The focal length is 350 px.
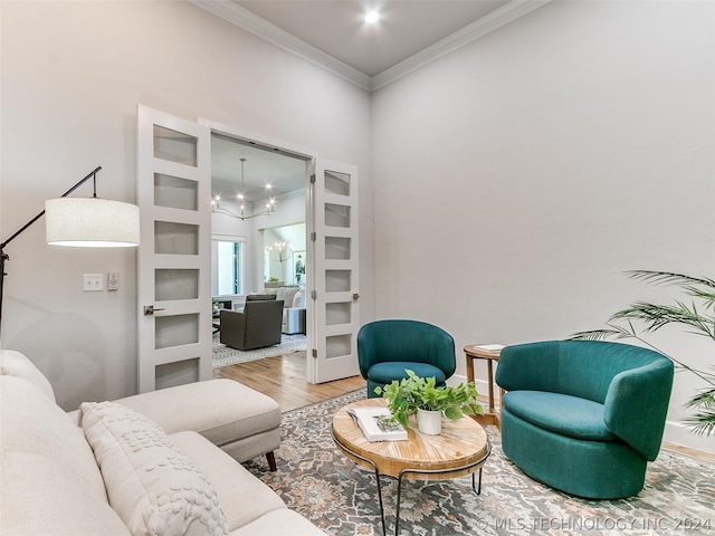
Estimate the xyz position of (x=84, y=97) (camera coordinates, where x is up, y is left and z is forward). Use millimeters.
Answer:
(1220, 1956, 2518)

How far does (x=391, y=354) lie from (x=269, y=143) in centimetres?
241

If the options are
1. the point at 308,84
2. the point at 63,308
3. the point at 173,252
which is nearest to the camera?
the point at 63,308

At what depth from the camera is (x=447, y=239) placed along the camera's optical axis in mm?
3887

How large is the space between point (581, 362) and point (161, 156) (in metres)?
3.47

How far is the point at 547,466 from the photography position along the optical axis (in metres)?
1.95

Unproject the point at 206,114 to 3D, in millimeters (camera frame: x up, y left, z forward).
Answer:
(1371, 1351, 3139)

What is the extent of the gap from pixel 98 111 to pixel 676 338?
14.8 ft

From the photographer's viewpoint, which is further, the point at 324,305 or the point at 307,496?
the point at 324,305

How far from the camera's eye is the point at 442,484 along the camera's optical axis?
202cm

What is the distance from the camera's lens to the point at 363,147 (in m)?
4.59

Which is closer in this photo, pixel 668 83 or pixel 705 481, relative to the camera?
pixel 705 481

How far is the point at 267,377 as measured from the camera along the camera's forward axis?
13.7 feet

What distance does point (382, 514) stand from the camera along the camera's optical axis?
1.58 m

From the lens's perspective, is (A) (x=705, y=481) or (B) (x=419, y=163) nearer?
(A) (x=705, y=481)

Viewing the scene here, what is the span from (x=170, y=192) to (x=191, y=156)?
37 cm

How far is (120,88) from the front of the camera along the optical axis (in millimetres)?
2674

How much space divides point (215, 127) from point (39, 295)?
185 centimetres

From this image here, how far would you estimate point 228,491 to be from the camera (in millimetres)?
1235

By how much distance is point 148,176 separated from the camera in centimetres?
268

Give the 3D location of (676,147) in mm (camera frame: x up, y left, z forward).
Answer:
(865, -2298, 2533)

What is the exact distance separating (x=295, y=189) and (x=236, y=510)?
792 centimetres

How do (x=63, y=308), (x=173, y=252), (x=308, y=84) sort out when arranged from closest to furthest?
(x=63, y=308) → (x=173, y=252) → (x=308, y=84)
